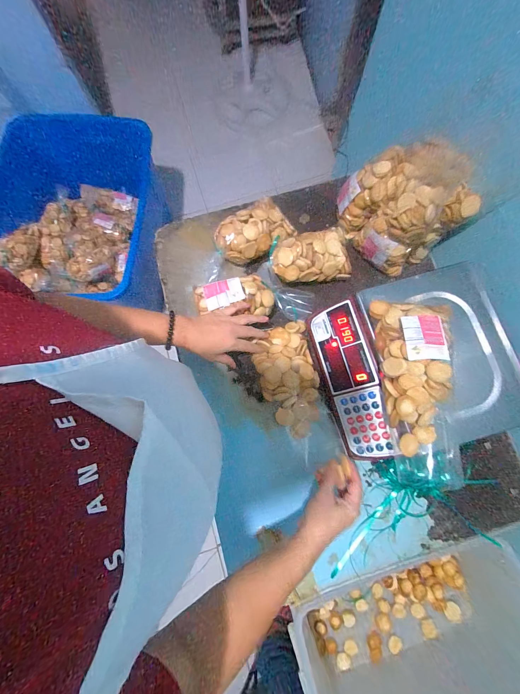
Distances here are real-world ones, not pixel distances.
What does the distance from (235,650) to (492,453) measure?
558 millimetres

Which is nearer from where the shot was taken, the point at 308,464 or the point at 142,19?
the point at 308,464

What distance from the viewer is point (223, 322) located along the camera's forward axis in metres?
0.47

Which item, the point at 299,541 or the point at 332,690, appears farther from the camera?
the point at 332,690

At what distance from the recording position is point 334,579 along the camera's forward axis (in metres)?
0.50

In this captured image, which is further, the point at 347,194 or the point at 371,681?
the point at 371,681

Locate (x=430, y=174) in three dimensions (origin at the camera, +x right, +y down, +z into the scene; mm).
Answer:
(307, -311, 495)

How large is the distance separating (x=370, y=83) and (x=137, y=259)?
0.87m

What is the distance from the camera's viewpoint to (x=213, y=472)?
0.40m

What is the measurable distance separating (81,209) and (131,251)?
451mm

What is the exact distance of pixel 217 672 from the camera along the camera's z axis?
0.30 metres

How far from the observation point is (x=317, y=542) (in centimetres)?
38.2

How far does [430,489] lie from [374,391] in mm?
231

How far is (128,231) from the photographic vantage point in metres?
1.19

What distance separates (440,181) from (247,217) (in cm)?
35.8

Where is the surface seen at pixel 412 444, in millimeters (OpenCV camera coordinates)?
(243, 155, 436)

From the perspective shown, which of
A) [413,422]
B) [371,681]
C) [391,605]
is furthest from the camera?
[371,681]

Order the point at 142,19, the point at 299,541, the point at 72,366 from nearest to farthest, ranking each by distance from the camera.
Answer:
the point at 72,366 → the point at 299,541 → the point at 142,19

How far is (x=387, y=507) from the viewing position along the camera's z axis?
51.6 cm

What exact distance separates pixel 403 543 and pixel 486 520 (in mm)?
162

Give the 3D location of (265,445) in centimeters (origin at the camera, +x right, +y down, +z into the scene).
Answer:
(1.0, 19.9, 55.2)

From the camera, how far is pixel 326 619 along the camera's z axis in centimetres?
68.7

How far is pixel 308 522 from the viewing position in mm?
403
